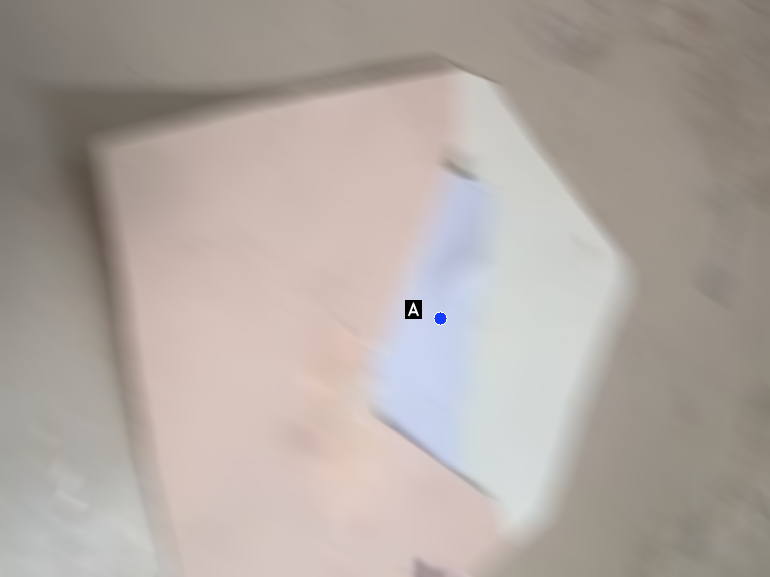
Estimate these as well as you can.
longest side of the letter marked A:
7.8 cm
